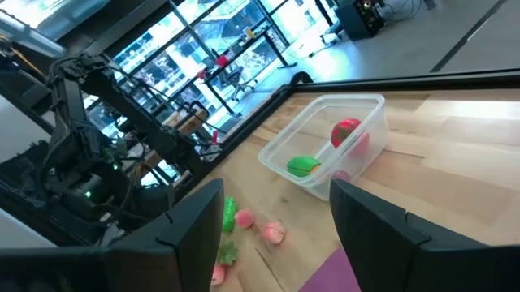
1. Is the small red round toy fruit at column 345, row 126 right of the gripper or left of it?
right
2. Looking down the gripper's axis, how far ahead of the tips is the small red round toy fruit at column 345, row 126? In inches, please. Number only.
10.5
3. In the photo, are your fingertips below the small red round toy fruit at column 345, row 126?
yes
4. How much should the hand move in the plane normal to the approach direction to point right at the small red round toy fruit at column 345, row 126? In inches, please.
4.5 to the right and 2.1 down
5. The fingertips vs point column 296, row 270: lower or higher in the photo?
higher
